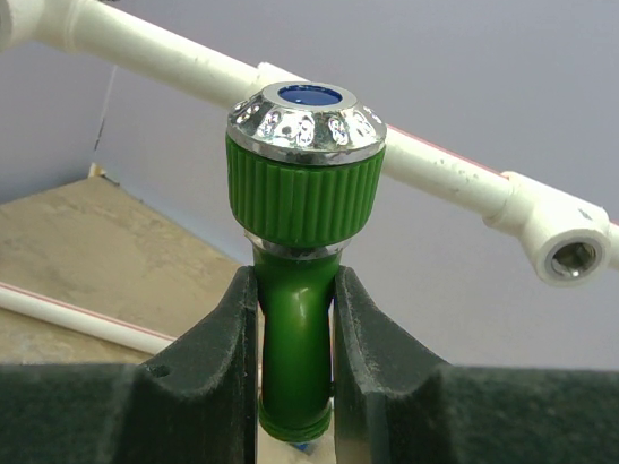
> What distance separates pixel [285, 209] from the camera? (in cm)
11.2 cm
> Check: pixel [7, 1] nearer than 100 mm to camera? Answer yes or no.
No
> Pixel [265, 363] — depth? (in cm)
12.8 cm
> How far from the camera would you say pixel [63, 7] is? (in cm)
21.7 cm
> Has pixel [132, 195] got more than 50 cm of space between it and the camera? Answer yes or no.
Yes
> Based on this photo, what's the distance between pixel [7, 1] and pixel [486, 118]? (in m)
0.549 m
